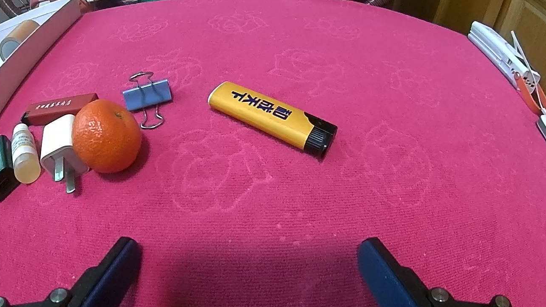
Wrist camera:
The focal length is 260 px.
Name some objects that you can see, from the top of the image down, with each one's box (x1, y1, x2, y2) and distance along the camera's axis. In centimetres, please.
blue binder clip: [122, 71, 172, 129], 16.2 cm
yellow lighter: [208, 82, 337, 158], 13.7 cm
dark red box: [21, 93, 99, 126], 15.3 cm
white power adapter: [40, 114, 89, 194], 11.7 cm

